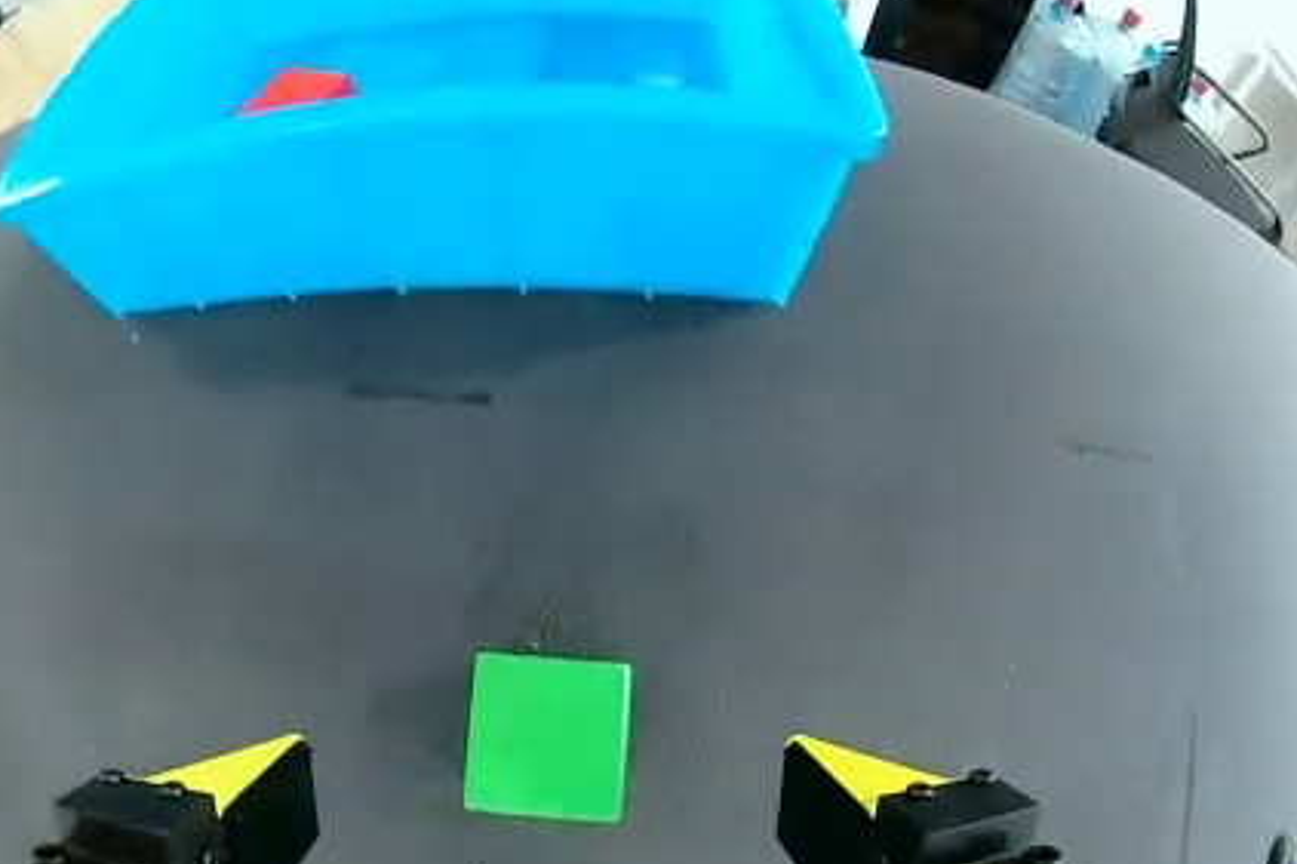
What's the actual width across the green cube located at 551,733? Answer: 2.8 cm.
Determine whether the green cube located at 551,733 or the desk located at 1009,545 is closer to the camera. Answer: The green cube.
Distance of the green cube located at 551,733 relative to the red cube located at 296,93? Answer: 19.3 cm.
